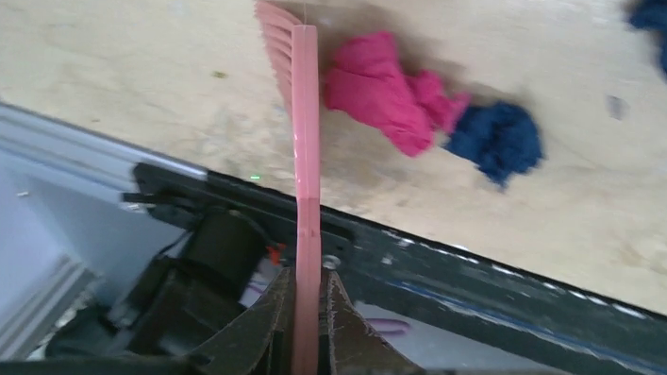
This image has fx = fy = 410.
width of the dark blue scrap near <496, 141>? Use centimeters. 4.7 cm.
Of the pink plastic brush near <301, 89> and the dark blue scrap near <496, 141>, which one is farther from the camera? The dark blue scrap.
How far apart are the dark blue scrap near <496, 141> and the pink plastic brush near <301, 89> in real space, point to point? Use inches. 4.4 in.
